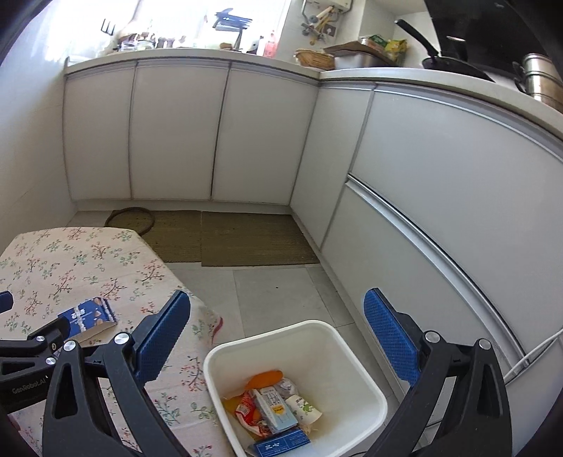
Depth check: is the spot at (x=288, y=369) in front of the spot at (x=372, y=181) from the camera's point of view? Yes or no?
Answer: Yes
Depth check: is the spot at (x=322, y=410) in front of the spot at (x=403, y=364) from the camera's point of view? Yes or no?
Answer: No
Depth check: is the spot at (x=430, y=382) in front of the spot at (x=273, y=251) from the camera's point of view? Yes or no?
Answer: Yes
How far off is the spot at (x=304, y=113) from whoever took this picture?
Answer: Approximately 34.1 in
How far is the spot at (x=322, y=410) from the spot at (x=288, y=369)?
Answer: Approximately 5.1 in
